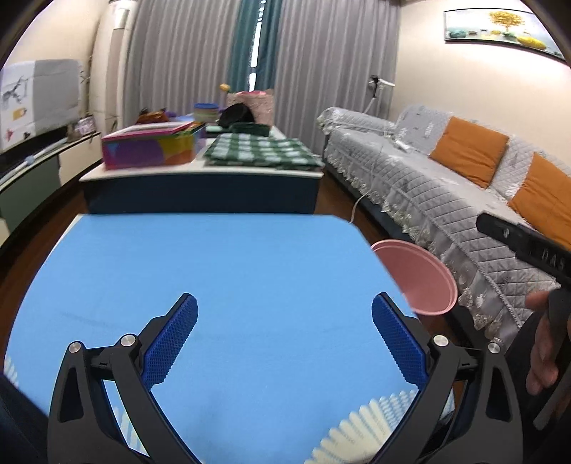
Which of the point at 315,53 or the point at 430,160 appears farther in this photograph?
the point at 315,53

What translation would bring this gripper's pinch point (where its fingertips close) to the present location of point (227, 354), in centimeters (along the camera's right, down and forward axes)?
(-6.7, 10.6, 9.0)

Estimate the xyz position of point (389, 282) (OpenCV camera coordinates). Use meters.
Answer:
(0.185, 0.088, 0.353)

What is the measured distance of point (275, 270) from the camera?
0.350m

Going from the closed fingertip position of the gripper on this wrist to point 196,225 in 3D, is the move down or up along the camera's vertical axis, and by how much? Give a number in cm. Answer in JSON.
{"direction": "up", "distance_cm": 4.9}

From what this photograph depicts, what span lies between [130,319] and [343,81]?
2533mm

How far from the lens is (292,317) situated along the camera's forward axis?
0.278 metres

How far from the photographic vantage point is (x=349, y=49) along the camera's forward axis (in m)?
1.657

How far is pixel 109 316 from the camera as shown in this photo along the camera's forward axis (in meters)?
0.215

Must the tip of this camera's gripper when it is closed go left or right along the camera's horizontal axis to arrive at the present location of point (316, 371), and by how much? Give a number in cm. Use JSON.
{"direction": "right", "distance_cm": 3.5}

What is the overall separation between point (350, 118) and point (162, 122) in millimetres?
1590

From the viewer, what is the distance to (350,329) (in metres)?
0.268

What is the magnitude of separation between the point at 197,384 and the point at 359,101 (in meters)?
2.620

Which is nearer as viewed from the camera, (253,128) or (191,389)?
(191,389)

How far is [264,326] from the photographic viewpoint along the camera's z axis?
0.858 ft

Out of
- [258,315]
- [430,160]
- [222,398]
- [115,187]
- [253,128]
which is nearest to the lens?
[222,398]

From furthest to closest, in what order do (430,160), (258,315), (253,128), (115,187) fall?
1. (430,160)
2. (253,128)
3. (115,187)
4. (258,315)

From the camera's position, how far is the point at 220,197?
1.476 feet

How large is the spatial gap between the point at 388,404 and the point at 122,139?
65.7cm

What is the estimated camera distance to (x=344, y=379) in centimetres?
20.7

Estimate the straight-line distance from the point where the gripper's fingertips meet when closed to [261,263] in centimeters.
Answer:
23.4

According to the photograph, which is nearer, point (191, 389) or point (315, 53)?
point (191, 389)

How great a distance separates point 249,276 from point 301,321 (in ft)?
0.355

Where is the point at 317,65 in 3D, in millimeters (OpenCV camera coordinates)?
(327, -1709, 1750)

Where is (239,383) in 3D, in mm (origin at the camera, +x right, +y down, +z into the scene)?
(-49, 162, 192)

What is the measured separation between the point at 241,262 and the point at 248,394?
0.700 ft

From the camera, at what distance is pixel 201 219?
0.445 meters
